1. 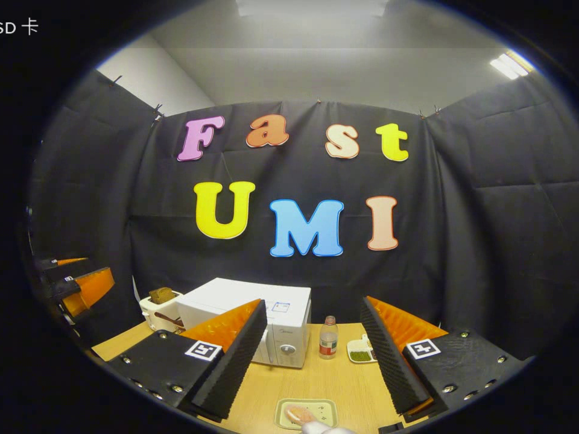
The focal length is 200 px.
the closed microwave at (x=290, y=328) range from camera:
0.421 m
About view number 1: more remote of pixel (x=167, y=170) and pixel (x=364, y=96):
Pixel (x=364, y=96)
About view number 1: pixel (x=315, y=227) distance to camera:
0.900 m
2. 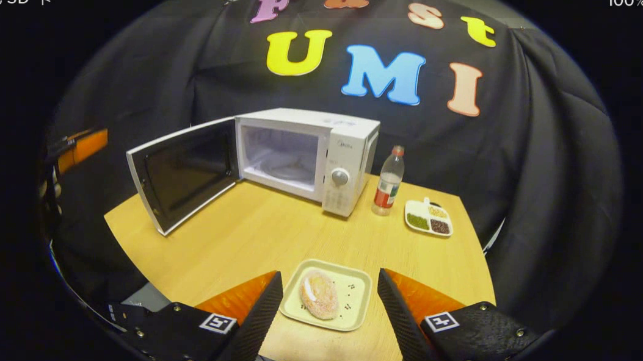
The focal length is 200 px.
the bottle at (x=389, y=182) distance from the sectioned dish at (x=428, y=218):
0.191 m
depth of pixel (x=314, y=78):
0.781 m
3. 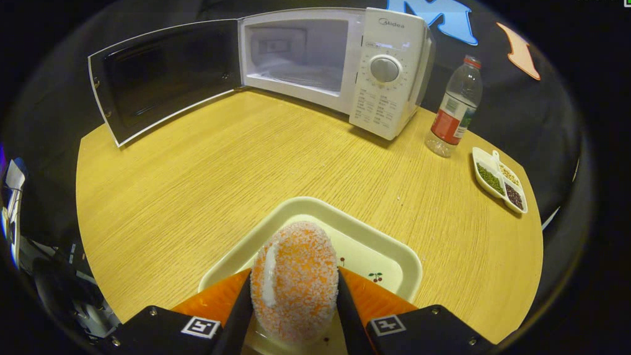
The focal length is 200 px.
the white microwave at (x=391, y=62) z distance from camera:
0.208 m
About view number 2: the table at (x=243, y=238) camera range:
0.403 m
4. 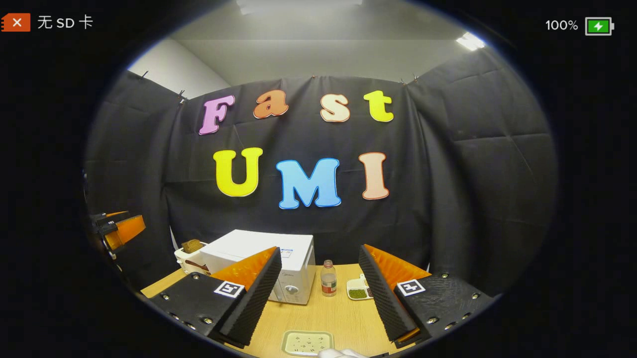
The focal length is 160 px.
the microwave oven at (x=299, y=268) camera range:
0.406 m
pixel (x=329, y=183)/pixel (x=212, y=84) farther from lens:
Pixel (x=212, y=84)
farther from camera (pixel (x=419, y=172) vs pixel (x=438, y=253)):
Pixel (x=419, y=172)
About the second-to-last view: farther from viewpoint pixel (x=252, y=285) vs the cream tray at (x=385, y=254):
The cream tray at (x=385, y=254)
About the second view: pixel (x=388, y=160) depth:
0.489 m
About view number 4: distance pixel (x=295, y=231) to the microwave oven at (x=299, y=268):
0.470 m
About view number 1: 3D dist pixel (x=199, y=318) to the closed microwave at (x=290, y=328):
0.282 m
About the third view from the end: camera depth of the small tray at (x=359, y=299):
0.287 m
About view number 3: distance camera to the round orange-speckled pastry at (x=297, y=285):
0.097 m
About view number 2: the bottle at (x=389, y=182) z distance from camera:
0.496 m
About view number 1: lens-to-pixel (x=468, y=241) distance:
0.566 m
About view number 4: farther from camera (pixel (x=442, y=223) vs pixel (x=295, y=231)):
Pixel (x=295, y=231)
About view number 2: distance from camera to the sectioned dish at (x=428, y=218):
0.519 m
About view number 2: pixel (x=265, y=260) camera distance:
0.354 m
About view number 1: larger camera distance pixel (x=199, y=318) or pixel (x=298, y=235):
Pixel (x=298, y=235)
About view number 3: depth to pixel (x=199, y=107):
0.353 m
